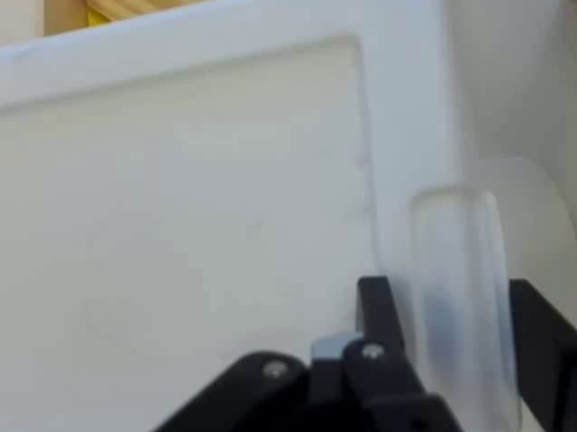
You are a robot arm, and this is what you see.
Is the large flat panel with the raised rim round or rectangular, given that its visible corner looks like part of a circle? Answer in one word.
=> Rectangular
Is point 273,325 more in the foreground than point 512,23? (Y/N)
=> Y
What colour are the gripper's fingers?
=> Mostly black
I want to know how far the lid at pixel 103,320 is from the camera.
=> 0.207 metres
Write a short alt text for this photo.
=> A close-up of a gripper at the edge of a pale, flat panel with a raised rim.
